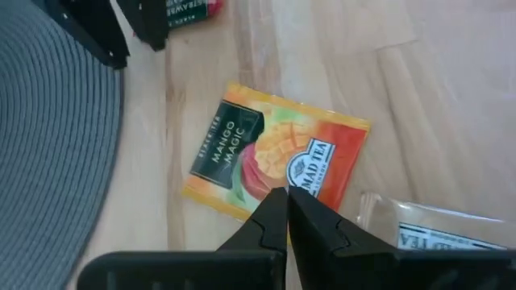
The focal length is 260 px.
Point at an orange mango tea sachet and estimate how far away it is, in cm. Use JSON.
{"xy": [280, 143], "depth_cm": 13.2}
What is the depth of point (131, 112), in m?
0.161
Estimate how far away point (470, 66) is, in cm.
11.9
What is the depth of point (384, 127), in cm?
12.2
